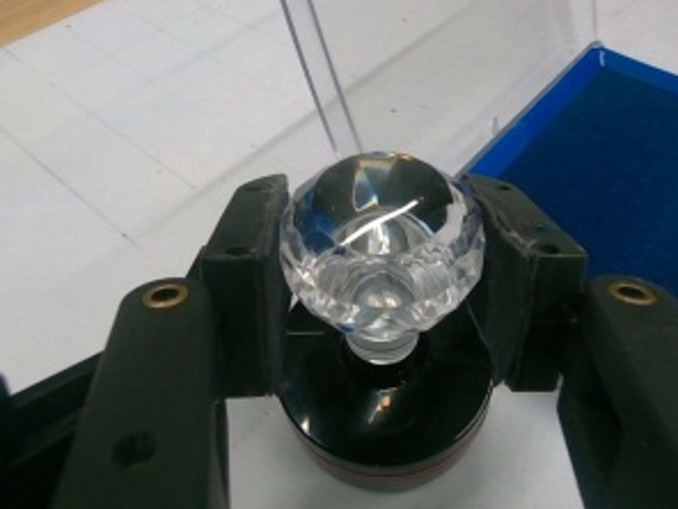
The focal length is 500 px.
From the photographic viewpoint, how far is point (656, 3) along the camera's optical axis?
0.252m

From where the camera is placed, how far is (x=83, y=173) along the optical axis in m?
0.191

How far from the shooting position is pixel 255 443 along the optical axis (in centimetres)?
12.8

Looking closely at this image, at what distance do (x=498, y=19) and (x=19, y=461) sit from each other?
0.264m

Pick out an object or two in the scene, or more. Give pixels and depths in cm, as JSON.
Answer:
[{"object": "stamp", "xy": [383, 244], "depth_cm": 8.2}]

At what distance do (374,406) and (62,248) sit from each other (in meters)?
0.126

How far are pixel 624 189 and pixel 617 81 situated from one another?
0.060 m

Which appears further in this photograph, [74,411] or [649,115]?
[649,115]

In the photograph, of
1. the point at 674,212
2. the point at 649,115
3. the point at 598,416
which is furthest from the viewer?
the point at 649,115

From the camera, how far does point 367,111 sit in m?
0.208

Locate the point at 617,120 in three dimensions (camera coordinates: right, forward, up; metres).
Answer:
(0.100, 0.176, 0.048)

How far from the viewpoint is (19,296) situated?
0.158 m

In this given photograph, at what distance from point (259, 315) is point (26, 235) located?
0.135 m

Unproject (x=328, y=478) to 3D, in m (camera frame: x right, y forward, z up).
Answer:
(-0.003, 0.123, -0.055)

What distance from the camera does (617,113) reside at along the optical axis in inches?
7.01

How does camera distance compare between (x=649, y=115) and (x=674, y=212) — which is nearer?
(x=674, y=212)

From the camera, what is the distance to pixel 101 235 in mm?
173

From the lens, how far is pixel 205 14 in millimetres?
261
